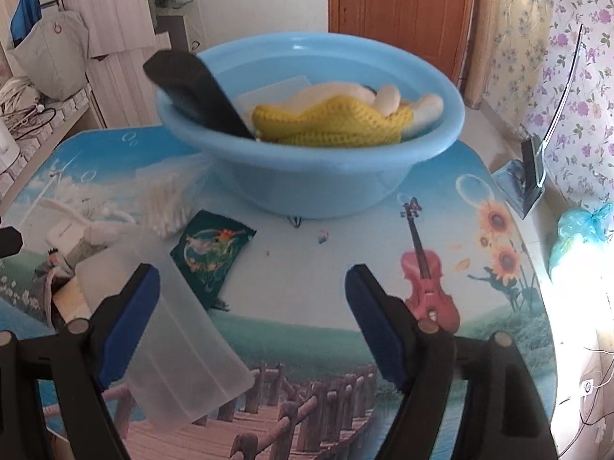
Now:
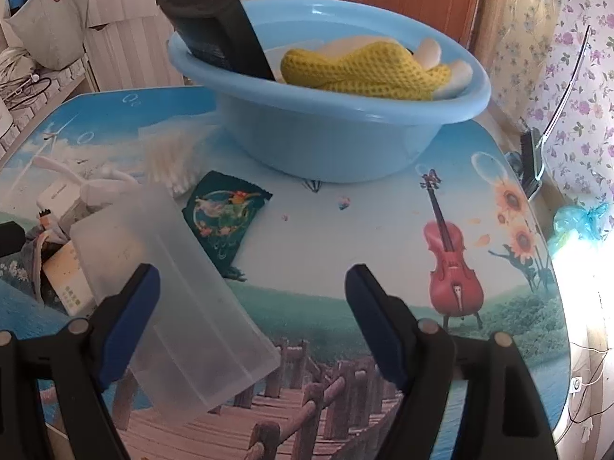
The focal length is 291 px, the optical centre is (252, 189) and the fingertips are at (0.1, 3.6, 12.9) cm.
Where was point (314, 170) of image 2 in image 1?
[295, 208]
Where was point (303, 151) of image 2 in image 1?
[282, 193]
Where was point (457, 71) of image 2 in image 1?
[426, 107]
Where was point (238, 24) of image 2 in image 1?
[206, 89]
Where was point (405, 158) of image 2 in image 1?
[384, 190]
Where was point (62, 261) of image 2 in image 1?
[69, 294]
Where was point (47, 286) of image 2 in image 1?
[56, 315]
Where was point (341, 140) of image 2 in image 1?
[312, 183]
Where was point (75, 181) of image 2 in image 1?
[79, 222]
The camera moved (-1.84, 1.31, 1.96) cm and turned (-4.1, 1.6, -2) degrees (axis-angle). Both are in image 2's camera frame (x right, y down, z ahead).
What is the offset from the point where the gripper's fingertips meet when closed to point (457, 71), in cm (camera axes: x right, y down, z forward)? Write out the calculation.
Same point in image 1: (426, 107)
Lens distortion: too large to triangulate
Depth ~ 14.0 cm
Right of the camera ~ 13.1 cm
Down from the camera ~ -7.5 cm
Offset = (right, down, depth) - fingertips = (13.1, -7.5, 14.0) - (0.1, 3.6, 12.9) = (13.0, -11.1, 1.1) cm
If I closed now, would that point be between the fingertips? no
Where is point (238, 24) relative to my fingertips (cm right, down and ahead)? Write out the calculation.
Same point in image 1: (206, 89)
Lens distortion: too large to triangulate
Depth ~ 11.7 cm
Right of the camera ~ -0.6 cm
Down from the camera ~ -7.5 cm
Offset = (right, down, depth) - fingertips = (-0.6, -7.5, 11.7) - (0.1, 3.6, 12.9) = (-0.7, -11.1, -1.2) cm
If I closed now, would that point be between the fingertips? no
